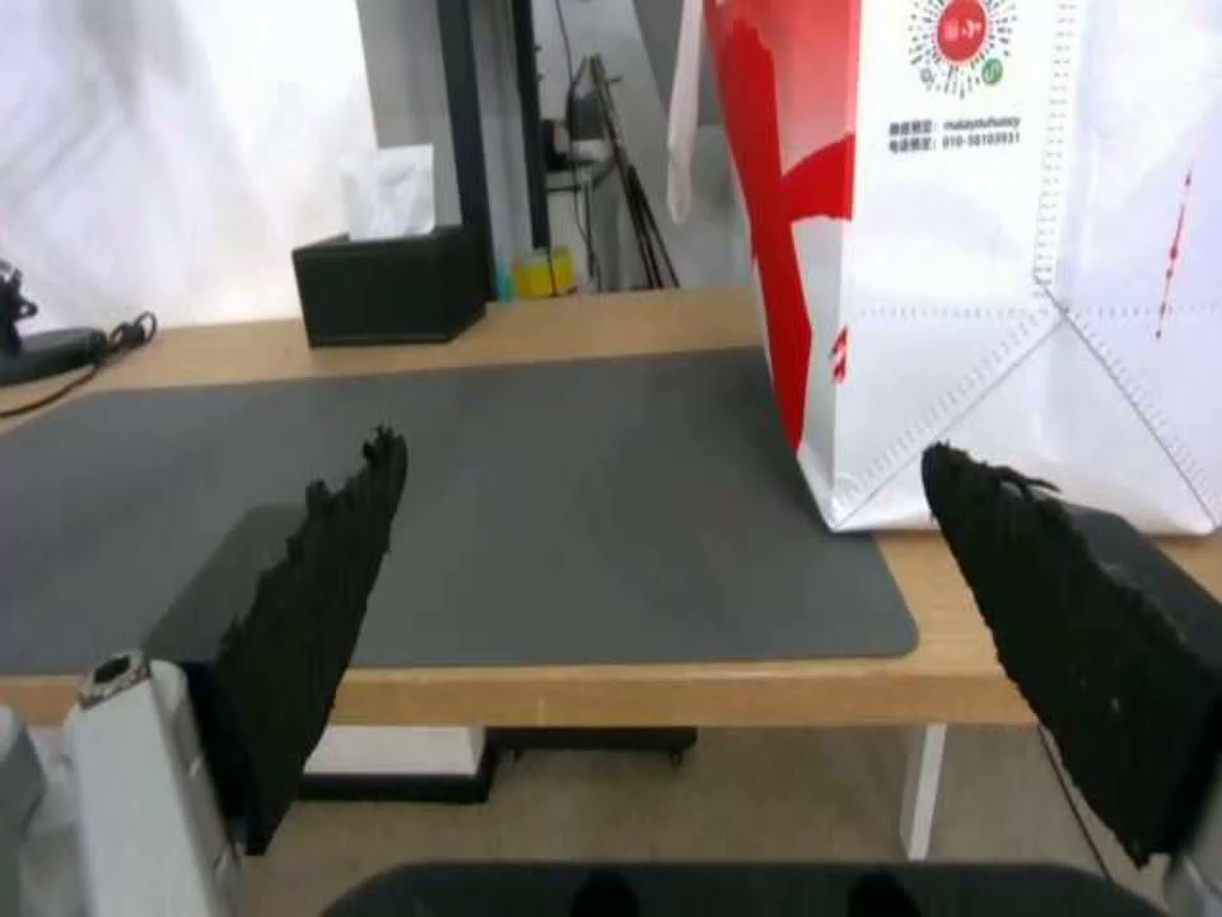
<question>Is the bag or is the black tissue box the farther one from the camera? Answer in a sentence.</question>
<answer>Of the bag and the black tissue box, the one farther from the camera is the black tissue box.</answer>
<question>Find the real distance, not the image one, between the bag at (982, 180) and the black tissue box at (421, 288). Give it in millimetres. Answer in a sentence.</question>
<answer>The segment joining the bag at (982, 180) and the black tissue box at (421, 288) has a length of 609 millimetres.</answer>
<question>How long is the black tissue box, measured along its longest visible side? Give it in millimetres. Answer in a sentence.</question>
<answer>At its longest, the black tissue box measures roughly 238 millimetres.</answer>
